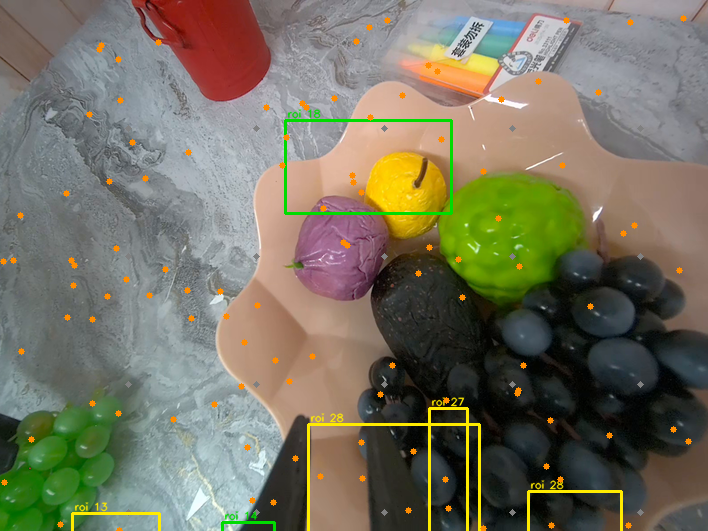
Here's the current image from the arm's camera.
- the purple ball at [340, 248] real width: 5 cm
